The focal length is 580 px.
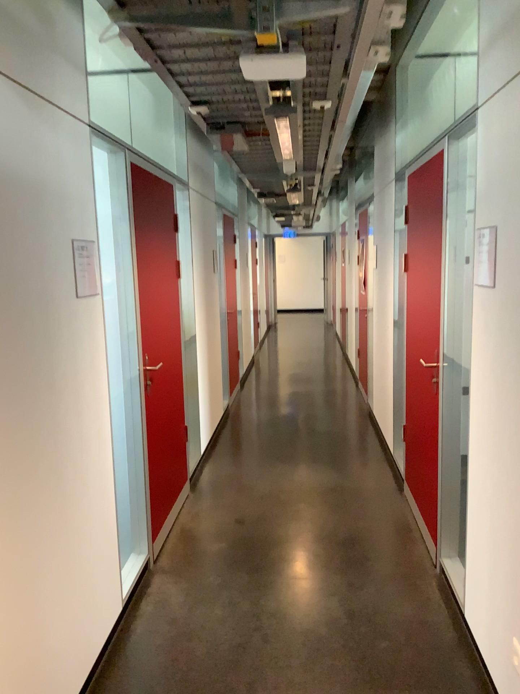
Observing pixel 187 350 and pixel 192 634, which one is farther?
pixel 187 350

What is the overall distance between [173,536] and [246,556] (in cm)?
49

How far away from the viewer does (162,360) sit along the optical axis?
3342 millimetres

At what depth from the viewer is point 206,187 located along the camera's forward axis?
476 centimetres

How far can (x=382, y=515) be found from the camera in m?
3.60

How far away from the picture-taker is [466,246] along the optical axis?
2.39 meters

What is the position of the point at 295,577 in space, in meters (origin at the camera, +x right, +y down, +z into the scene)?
(0.18, 1.21, 2.94)

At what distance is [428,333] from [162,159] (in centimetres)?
200

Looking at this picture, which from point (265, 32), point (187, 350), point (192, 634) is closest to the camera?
point (265, 32)

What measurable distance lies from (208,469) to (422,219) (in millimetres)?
2541

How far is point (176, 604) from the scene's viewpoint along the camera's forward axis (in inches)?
108

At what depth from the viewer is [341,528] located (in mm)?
3447

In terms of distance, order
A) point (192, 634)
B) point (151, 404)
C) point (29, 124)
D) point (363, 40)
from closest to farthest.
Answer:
point (29, 124)
point (363, 40)
point (192, 634)
point (151, 404)

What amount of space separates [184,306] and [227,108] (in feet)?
5.47

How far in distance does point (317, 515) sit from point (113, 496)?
1.49 m

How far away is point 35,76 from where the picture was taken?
182 cm

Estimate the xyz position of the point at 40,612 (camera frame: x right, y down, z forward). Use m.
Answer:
(-0.68, 0.85, 1.80)

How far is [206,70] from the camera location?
2.15 metres

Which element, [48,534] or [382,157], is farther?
[382,157]

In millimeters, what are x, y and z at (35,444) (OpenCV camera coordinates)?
(-686, 323, 1773)

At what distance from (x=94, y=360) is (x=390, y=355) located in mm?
2638

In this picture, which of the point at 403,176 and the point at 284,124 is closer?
the point at 284,124

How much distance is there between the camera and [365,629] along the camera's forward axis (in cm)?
252
